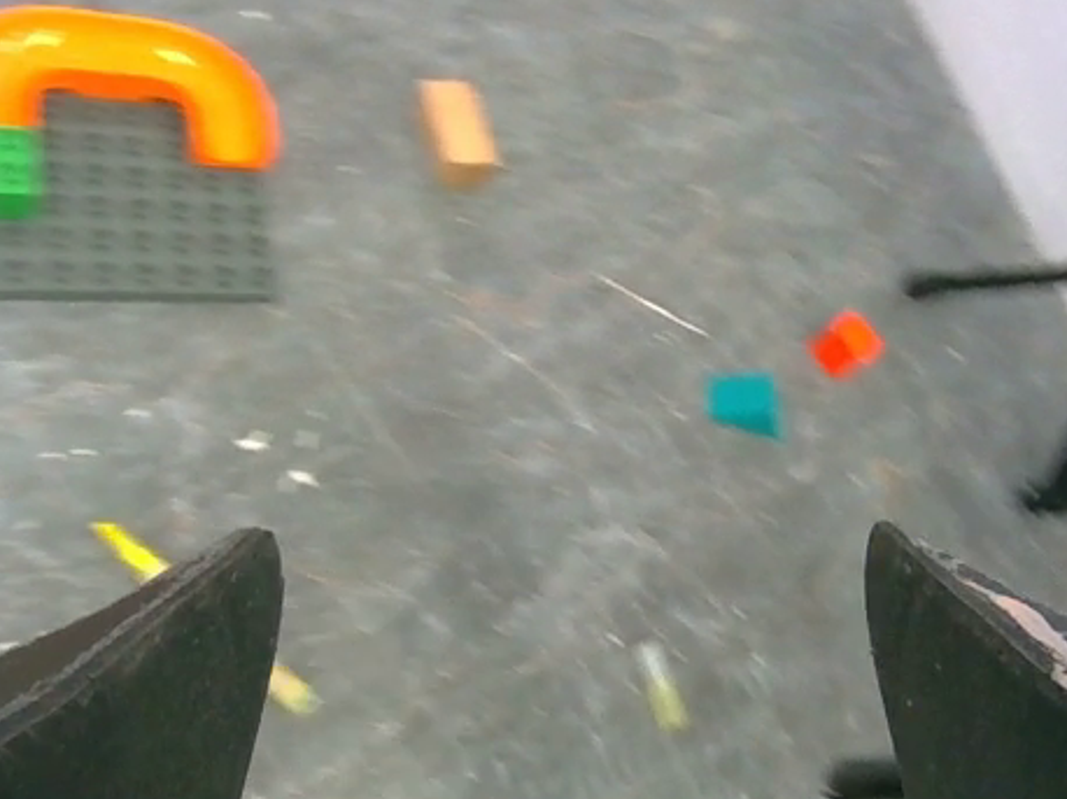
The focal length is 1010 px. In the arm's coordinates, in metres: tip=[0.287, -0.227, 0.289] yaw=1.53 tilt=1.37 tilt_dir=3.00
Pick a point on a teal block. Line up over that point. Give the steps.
Teal block: pixel (744, 401)
Going straight down, the gripper lands at: (243, 778)
Error right in the picture ~ 0.228 m
Error up in the picture ~ 0.201 m
Picture right, in the arm's axes = (cos(yaw), sin(yaw)) = (cos(1.53), sin(1.53)) = (0.041, 0.999)
Picture up, in the arm's axes = (-sin(yaw), cos(yaw)) = (-0.999, 0.041)
Move = error right * picture right + error up * picture up = 0.228 * (0.041, 0.999) + 0.201 * (-0.999, 0.041) = (-0.191, 0.236) m
Goal = tip + move = (0.287, -0.227) + (-0.191, 0.236) = (0.096, 0.009) m
Distance to move = sqrt((-0.191)**2 + 0.236**2) = 0.304 m
Lined up before moving (within 0.02 m)? 0.304 >= 0.02, so no
